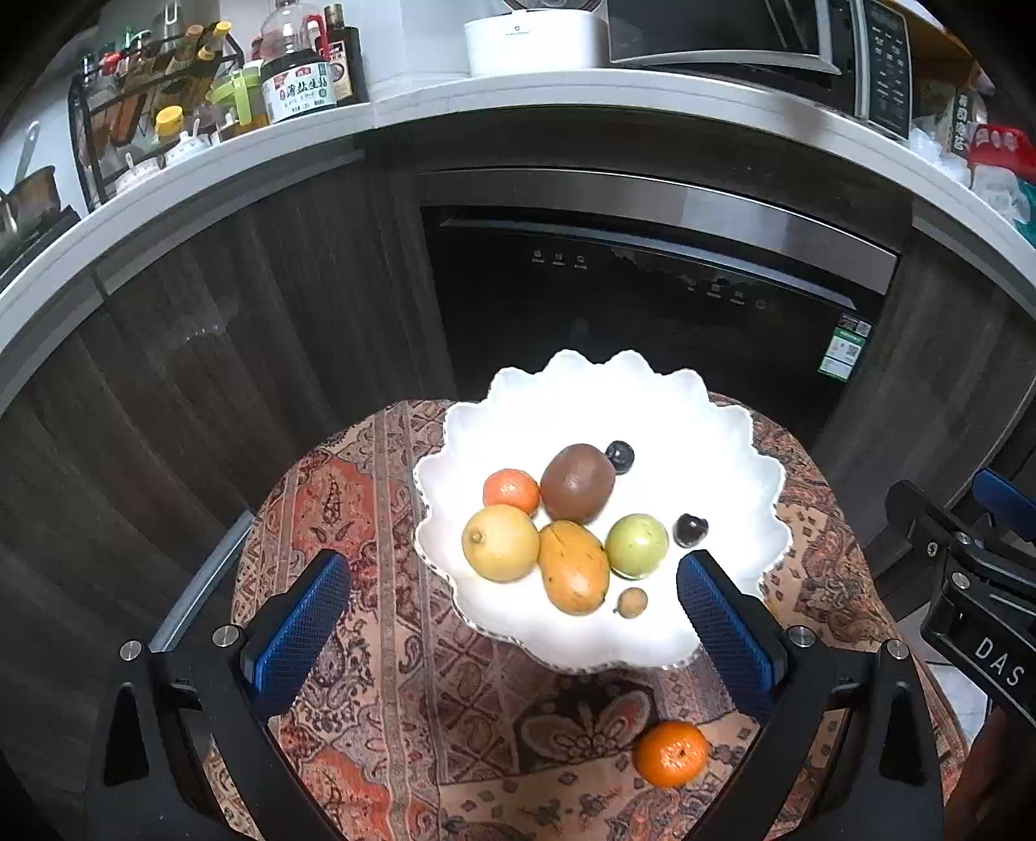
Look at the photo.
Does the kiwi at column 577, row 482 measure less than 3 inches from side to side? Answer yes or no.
yes
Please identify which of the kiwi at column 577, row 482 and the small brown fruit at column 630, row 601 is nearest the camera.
the small brown fruit
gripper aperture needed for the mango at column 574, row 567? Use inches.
1.9 inches
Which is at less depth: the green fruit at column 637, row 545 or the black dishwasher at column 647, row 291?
the green fruit
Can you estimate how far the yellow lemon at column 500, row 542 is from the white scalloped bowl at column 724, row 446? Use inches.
8.4 inches
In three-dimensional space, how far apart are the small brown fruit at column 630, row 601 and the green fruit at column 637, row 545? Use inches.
1.6 inches
